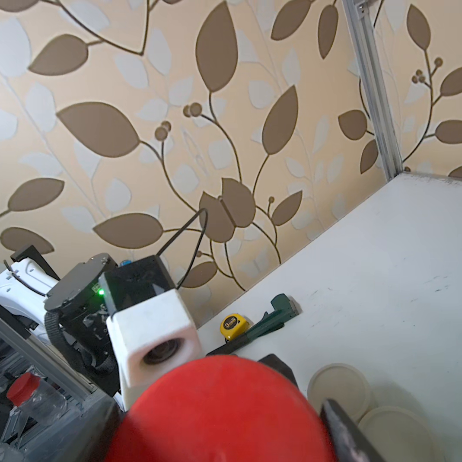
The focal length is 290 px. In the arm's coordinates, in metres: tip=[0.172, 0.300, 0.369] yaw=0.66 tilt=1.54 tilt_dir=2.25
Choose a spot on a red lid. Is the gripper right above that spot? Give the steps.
Red lid: pixel (222, 441)
Going straight down, the gripper lands at: (217, 418)
Offset right in the image ~ 0.006 m
Offset up in the image ~ -0.012 m
Image right, in the arm's axes = (cos(yaw), sin(yaw)) = (cos(0.66), sin(0.66)) = (0.790, 0.613)
Image up, in the arm's axes = (-sin(yaw), cos(yaw)) = (-0.613, 0.790)
Move = offset right * image right + offset up * image up = 0.006 * (0.790, 0.613) + (-0.012) * (-0.613, 0.790) = (0.012, -0.006) m
Target = tip + move = (0.172, 0.300) + (0.012, -0.006) = (0.184, 0.294) m
Distance to move = sqrt(0.012**2 + (-0.006)**2) = 0.013 m
Lined up (within 0.02 m)? 0.013 < 0.02, so yes
